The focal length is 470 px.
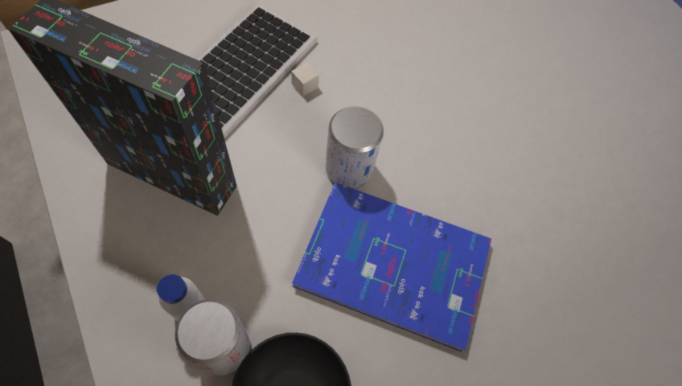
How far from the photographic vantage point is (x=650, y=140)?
0.80m

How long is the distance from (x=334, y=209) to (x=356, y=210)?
32 millimetres

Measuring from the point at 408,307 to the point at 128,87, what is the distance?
420 millimetres

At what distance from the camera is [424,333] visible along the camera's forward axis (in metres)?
0.61

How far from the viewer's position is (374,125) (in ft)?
2.08

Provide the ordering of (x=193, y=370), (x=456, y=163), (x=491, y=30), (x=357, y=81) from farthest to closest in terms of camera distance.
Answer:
(x=491, y=30), (x=357, y=81), (x=456, y=163), (x=193, y=370)

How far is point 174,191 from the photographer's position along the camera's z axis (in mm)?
670

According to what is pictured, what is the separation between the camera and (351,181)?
0.69 m

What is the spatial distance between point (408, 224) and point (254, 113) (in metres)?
0.30

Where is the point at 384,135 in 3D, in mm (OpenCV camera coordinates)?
(70, -92, 759)

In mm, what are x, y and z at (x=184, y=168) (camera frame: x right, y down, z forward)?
(-189, -30, 573)

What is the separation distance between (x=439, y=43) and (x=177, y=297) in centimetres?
62.3

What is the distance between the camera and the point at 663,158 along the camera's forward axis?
0.78 meters

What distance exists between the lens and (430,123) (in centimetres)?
77.7

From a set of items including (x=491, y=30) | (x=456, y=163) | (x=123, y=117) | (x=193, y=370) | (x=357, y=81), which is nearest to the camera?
(x=123, y=117)

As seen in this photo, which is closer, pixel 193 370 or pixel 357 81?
pixel 193 370

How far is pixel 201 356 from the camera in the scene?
478 millimetres

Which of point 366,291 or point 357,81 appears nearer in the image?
point 366,291

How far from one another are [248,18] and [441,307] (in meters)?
0.58

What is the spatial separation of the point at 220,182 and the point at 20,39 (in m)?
0.27

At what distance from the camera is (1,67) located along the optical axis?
5.176 feet

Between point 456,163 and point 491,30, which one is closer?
point 456,163

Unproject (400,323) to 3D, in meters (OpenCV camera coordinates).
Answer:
(0.077, 0.168, 0.612)
